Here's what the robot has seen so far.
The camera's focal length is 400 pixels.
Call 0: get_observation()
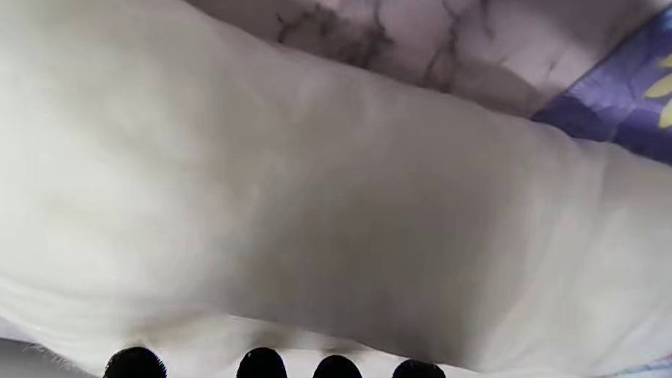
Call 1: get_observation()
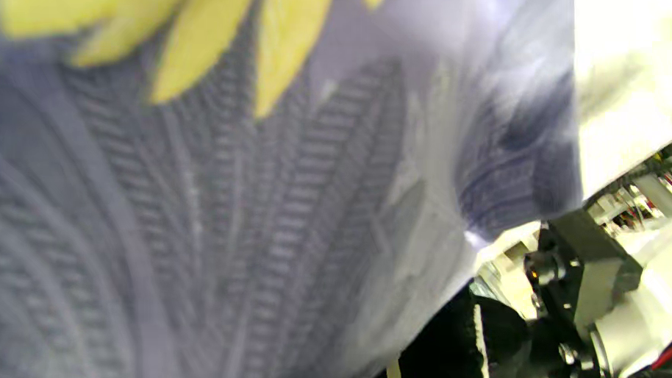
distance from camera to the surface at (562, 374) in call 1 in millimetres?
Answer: about 193 millimeters
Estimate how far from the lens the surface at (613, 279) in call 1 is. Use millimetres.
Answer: about 172 millimeters
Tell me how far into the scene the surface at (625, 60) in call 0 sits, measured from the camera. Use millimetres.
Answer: about 152 millimeters
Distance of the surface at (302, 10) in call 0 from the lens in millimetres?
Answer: about 139 millimeters
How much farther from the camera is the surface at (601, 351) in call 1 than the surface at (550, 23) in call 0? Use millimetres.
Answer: 41 millimeters
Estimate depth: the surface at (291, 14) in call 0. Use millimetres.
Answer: about 140 millimeters
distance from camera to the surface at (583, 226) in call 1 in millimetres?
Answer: about 181 millimeters
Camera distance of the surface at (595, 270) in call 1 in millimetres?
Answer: about 166 millimeters
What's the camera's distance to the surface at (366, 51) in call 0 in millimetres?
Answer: about 151 millimeters
